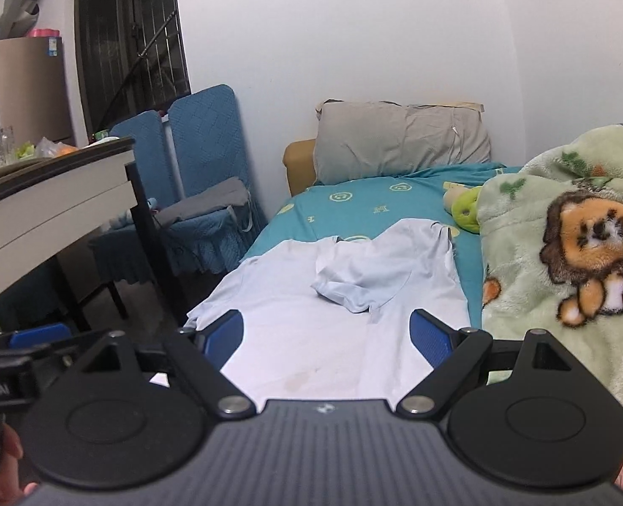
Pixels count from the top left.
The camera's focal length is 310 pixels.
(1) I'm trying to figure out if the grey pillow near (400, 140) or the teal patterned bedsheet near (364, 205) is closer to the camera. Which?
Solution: teal patterned bedsheet
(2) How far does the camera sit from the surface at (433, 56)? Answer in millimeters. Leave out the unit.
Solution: 1063
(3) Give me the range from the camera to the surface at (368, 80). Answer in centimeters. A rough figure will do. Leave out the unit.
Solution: 116
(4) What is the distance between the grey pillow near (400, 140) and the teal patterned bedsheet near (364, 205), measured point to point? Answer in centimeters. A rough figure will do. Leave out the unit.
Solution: 35
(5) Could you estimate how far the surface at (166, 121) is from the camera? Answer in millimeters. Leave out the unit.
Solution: 1389
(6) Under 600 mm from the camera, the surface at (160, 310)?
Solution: No
